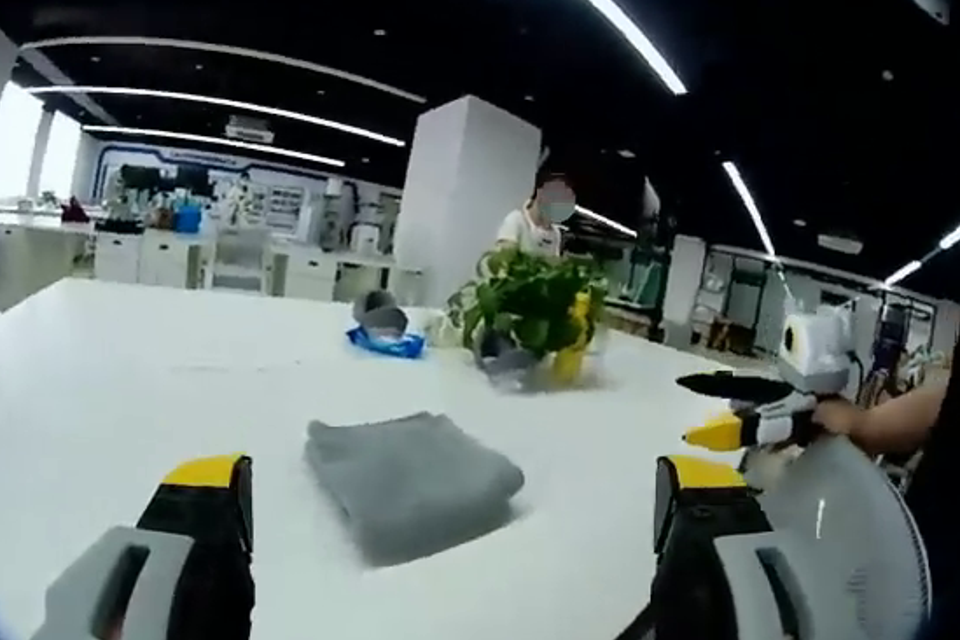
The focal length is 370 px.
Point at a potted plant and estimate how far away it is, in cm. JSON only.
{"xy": [528, 308], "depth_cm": 79.9}
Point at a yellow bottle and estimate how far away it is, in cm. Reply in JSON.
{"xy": [569, 361], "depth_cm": 81.3}
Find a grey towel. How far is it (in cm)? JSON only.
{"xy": [420, 488], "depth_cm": 30.1}
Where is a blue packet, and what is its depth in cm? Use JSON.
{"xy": [408, 347], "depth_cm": 79.9}
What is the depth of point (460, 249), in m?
3.626
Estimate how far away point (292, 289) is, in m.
2.649
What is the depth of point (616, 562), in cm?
26.4
